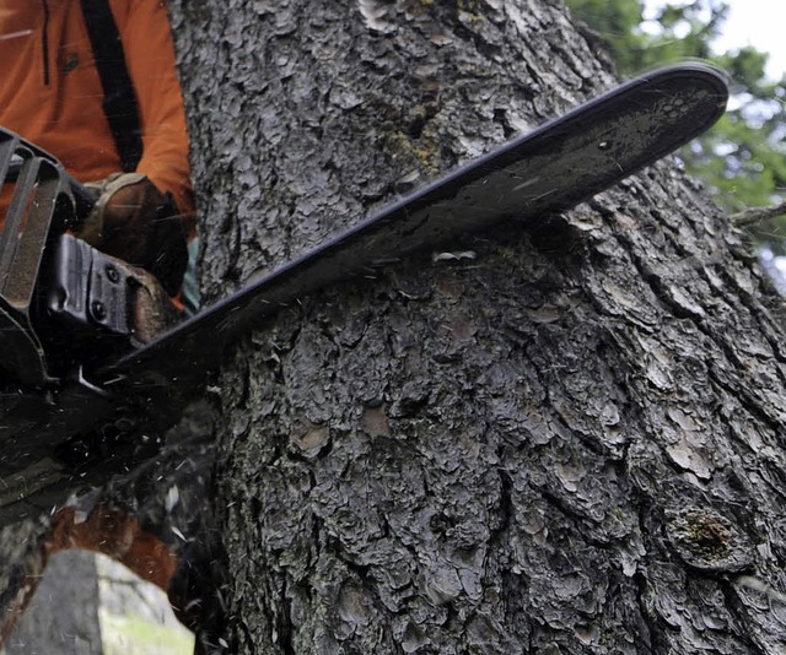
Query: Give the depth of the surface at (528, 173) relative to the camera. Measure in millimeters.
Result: Roughly 828 millimeters
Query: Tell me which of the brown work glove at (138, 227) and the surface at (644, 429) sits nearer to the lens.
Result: The surface at (644, 429)
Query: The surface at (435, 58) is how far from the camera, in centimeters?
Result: Roughly 95.0 centimeters
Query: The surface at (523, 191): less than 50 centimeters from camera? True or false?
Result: False
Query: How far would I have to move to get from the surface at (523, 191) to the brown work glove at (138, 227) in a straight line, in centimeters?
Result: Roughly 42.1 centimeters
